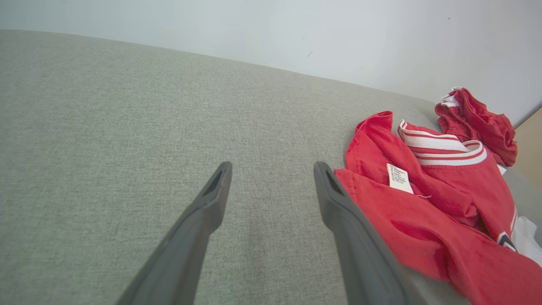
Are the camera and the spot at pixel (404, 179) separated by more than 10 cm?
yes

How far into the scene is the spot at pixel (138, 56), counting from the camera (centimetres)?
Close to 28.1 cm.

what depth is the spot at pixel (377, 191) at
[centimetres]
Close to 18.5 cm.

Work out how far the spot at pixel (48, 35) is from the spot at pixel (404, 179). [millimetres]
498 mm

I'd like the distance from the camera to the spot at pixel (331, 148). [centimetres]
The spot at pixel (331, 148) sits about 23.8 cm away.

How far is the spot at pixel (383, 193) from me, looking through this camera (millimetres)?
Maybe 184 mm.

